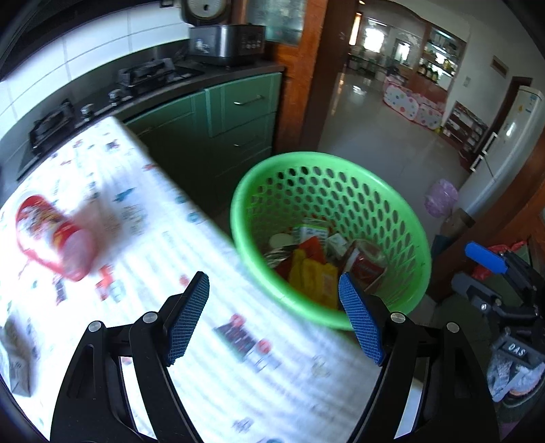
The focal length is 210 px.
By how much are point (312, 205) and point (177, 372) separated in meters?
0.346

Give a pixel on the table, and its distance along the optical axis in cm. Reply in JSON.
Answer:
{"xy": [177, 245], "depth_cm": 19.2}

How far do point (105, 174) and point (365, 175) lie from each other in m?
0.422

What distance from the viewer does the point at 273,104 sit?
0.894 metres

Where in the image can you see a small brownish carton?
(16,361)

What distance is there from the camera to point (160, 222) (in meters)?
0.206

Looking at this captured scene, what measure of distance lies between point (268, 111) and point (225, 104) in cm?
27.2

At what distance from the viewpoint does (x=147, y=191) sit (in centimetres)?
22.9

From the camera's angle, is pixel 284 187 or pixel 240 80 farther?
pixel 240 80

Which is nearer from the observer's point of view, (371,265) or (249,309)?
(249,309)

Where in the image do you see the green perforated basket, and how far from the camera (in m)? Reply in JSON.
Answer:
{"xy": [403, 218], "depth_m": 0.292}

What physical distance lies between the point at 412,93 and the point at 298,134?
3.538 m

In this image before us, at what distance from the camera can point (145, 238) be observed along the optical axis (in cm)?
19.2

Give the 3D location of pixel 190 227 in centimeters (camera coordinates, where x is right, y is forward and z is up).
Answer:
(-8.5, 20.6, -0.7)

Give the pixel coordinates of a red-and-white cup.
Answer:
[51, 235]

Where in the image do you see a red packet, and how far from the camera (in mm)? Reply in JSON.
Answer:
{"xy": [367, 267], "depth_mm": 287}

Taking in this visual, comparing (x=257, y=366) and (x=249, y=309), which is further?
(x=249, y=309)

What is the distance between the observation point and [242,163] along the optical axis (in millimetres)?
1025

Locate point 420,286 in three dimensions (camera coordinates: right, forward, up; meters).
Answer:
(0.175, 0.196, -0.077)

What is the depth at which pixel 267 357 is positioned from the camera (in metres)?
0.142

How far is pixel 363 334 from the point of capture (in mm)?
77

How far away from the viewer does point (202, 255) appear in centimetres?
19.0
